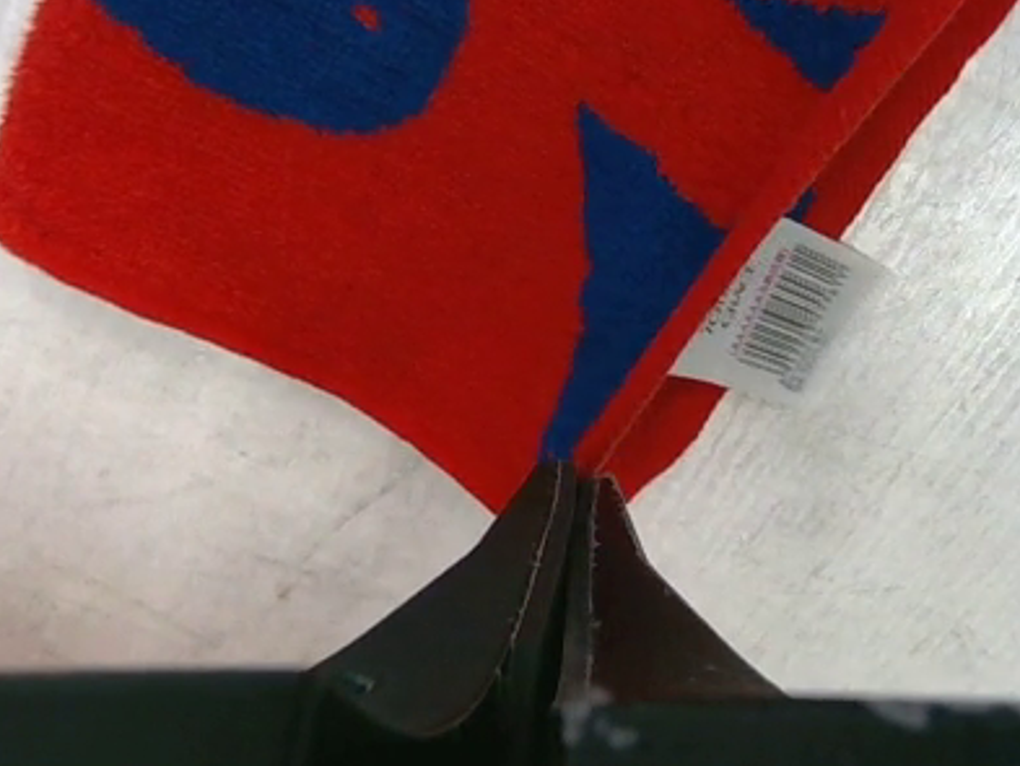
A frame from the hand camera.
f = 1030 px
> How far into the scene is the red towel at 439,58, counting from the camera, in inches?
6.2 inches
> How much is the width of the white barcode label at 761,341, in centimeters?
3.1 centimeters
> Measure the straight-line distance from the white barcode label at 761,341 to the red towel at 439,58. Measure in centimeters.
7.1 centimeters
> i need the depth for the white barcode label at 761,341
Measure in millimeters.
177 millimeters
